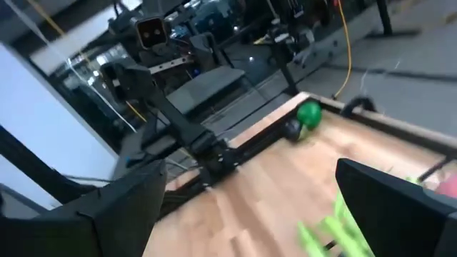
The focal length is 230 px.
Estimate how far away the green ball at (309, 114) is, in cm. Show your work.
Actual size ≈ 7.1 cm
Edges: (303, 104), (317, 126)
Size in pixels = √((317 − 303)² + (126 − 104)²) = 26 px
Depth = focal length × actual size ÷ size in pixels = 230 × 7.1 ÷ 26 = 62.8 cm
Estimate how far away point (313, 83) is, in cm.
285.2
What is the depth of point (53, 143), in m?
2.715
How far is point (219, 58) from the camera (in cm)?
40.9
